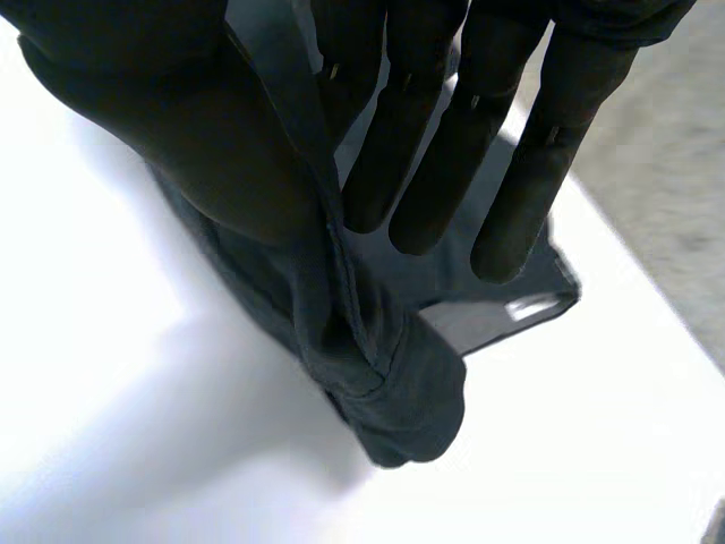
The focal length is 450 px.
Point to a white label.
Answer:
(527, 306)

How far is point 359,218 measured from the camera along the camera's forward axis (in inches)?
5.45

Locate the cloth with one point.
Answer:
(385, 374)
